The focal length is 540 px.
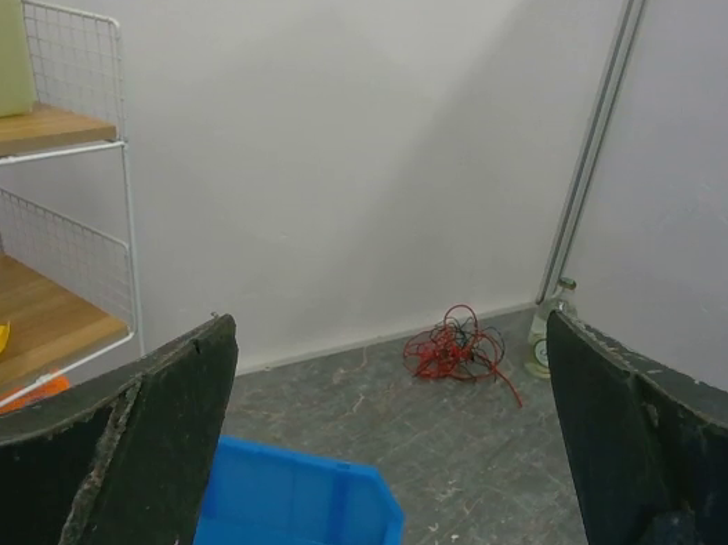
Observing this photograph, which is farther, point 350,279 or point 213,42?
point 350,279

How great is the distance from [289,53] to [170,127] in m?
0.17

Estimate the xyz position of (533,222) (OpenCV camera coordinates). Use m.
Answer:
(0.326, -0.095, 1.018)

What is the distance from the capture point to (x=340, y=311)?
874 millimetres

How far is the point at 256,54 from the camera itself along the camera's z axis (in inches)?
25.06

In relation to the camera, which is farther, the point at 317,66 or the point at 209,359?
the point at 317,66

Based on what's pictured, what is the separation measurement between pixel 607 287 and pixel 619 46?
17.09 inches

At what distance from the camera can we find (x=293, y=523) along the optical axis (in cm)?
55.6

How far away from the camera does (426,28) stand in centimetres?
72.6

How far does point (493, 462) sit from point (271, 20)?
2.000 ft

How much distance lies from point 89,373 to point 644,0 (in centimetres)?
101.3

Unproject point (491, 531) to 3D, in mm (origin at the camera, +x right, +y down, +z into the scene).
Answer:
(142, 290, 601)

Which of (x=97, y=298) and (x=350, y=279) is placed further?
(x=350, y=279)

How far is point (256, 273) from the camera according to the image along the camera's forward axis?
0.77 meters

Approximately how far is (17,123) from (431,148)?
0.58 metres

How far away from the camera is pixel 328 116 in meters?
0.71

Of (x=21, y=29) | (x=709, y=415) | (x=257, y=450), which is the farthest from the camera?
(x=257, y=450)

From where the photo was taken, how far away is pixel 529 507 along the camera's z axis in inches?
25.07

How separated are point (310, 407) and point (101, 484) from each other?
2.233ft

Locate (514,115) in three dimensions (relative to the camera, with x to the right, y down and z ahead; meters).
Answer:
(0.249, -0.260, 0.873)

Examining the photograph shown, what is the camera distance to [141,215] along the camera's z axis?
2.153ft

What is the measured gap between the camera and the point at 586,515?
118 millimetres

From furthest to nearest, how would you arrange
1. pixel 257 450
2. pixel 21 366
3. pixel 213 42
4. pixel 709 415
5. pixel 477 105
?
pixel 477 105
pixel 213 42
pixel 257 450
pixel 21 366
pixel 709 415
